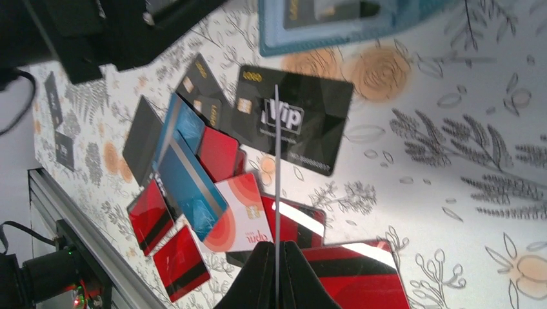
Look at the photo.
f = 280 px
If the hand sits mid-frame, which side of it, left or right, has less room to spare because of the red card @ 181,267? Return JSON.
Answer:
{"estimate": "left"}
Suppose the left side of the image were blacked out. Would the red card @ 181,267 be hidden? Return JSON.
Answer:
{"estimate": "yes"}
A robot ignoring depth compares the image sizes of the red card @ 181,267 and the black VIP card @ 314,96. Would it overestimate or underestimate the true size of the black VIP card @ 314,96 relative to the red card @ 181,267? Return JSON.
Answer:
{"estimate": "overestimate"}
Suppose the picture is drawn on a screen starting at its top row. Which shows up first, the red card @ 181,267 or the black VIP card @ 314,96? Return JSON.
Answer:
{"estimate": "the black VIP card"}
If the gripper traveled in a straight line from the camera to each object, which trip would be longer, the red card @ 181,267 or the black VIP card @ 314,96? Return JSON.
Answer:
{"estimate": "the red card"}
